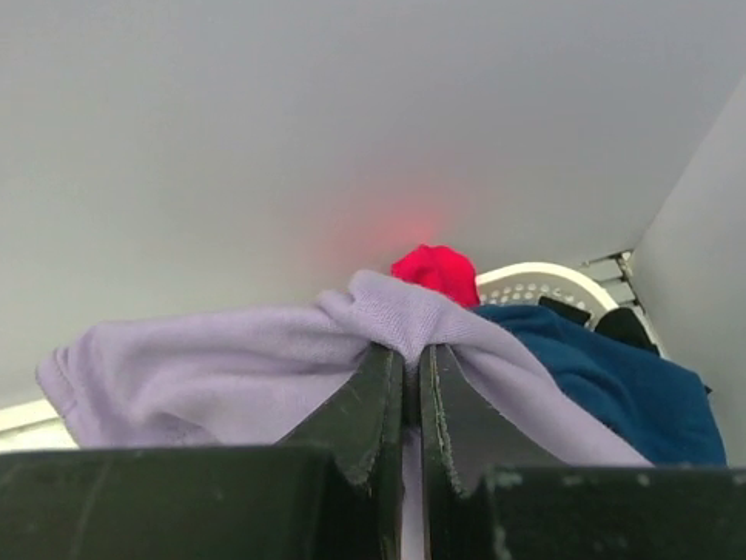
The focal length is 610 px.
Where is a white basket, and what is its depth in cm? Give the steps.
Pixel: (520, 283)
Edges: (478, 277), (612, 299)
Span in pixels = √((612 − 478)² + (299 − 277)²) = 136 px
Physical span ≈ 11.8 cm
Depth = focal length × physical span / span in pixels = 610 × 11.8 / 136 = 52.9 cm
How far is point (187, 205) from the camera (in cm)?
40.5
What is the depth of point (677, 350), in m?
0.625
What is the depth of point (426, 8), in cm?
33.3
